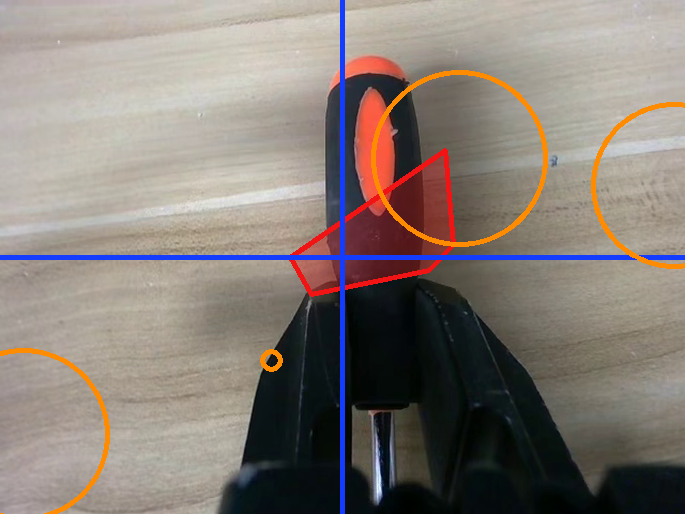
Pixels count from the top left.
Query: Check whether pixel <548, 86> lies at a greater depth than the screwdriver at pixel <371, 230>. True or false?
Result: true
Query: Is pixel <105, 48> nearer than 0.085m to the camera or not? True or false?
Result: false
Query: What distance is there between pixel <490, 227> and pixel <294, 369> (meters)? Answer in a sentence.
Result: It's about 0.069m.
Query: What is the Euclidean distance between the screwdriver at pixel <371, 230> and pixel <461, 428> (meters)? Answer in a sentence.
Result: I'd say 0.042m.
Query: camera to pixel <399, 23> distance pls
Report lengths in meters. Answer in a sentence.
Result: It's roughly 0.136m from the lens.
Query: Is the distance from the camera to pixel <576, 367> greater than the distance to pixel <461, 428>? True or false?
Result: true
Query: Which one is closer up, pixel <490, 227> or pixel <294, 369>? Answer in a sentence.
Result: Pixel <294, 369> is in front.
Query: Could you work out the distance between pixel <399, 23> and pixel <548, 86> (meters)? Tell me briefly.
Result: Roughly 0.051m in a straight line.
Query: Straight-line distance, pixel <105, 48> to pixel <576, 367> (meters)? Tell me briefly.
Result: Roughly 0.169m in a straight line.
